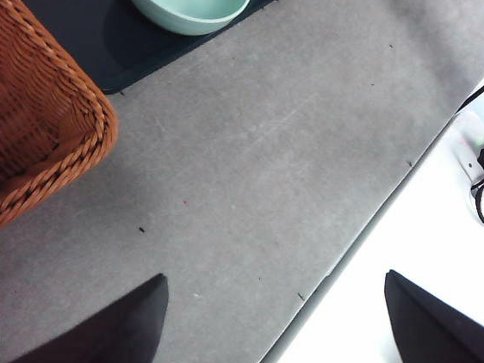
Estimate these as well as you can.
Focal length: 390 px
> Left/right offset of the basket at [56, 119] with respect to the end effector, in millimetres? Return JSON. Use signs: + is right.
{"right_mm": -168}
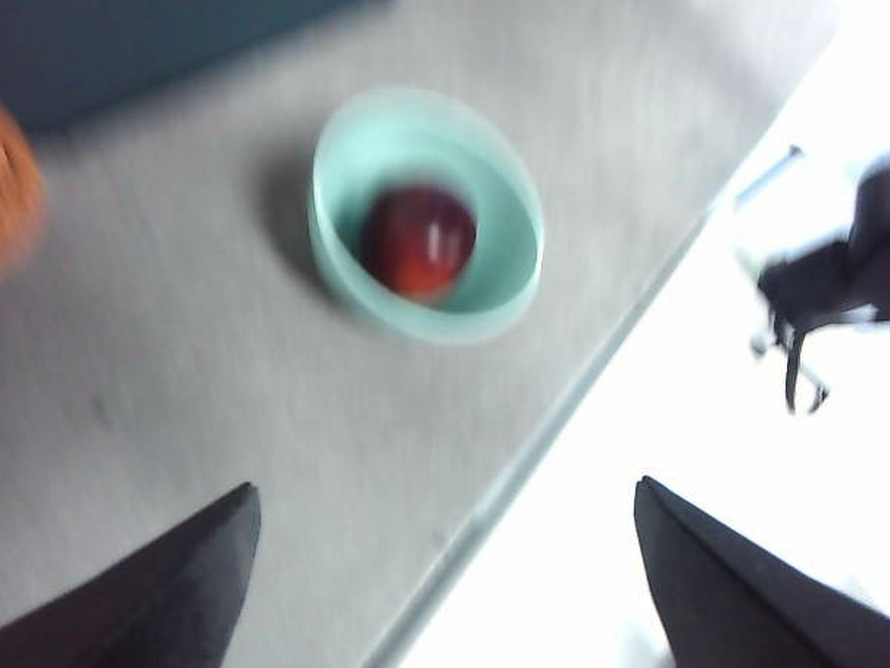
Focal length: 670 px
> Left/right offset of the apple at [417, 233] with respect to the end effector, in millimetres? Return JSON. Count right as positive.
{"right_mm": -16}
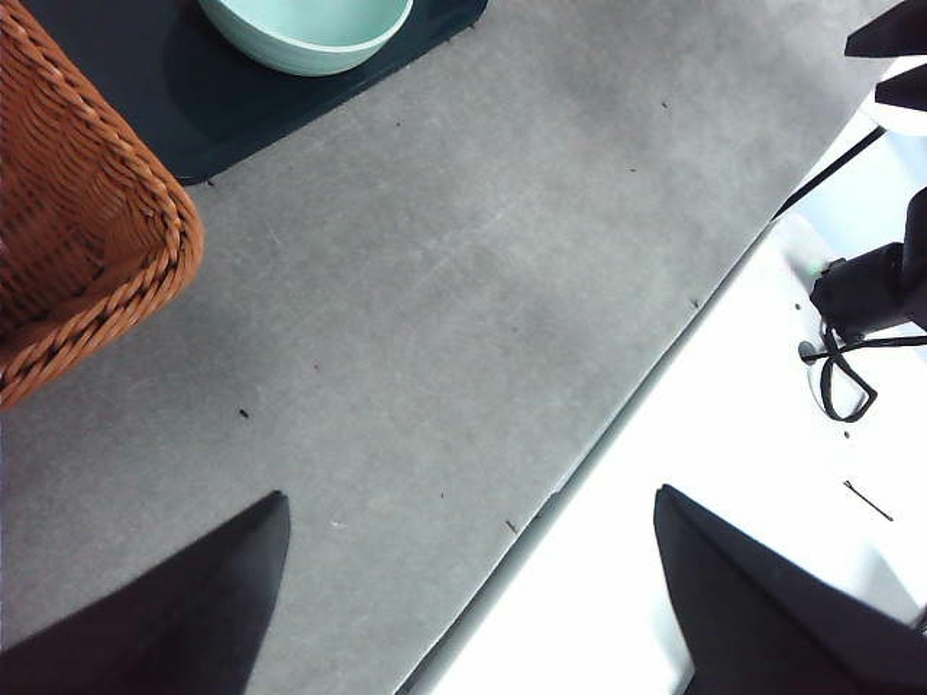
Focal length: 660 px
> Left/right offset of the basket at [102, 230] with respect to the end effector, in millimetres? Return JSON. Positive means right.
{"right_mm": -167}
